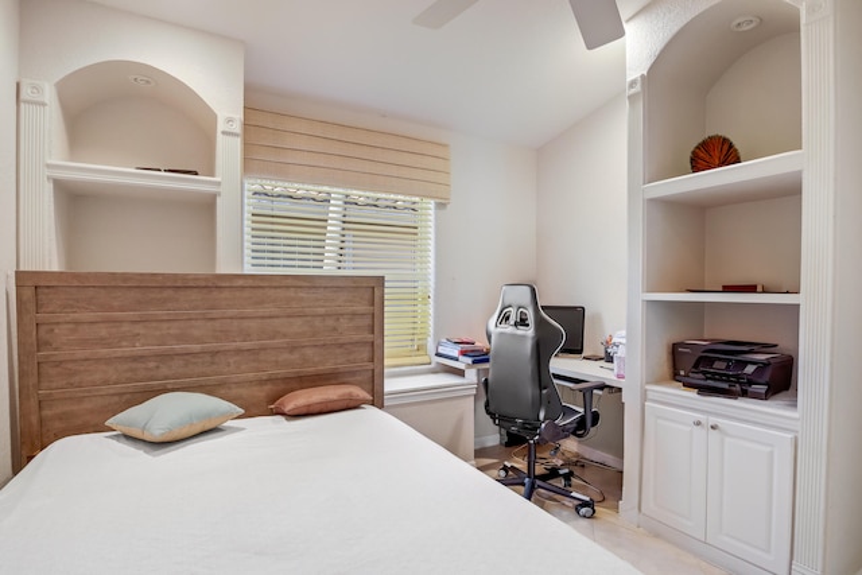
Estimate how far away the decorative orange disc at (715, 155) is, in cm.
234.4
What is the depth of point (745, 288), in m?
2.256
